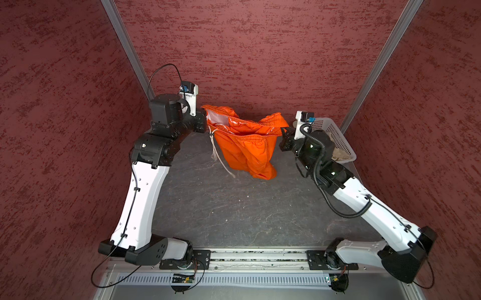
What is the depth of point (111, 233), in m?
0.758
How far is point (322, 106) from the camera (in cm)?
111.9
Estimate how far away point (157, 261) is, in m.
0.440
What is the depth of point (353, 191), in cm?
46.6
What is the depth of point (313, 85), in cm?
99.9
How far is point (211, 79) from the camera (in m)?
0.972
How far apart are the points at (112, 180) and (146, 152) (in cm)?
51.2
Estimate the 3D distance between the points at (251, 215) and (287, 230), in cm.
17.9
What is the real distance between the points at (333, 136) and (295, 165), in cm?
64.6
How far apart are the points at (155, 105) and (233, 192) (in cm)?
66.1
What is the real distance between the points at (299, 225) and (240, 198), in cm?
31.0
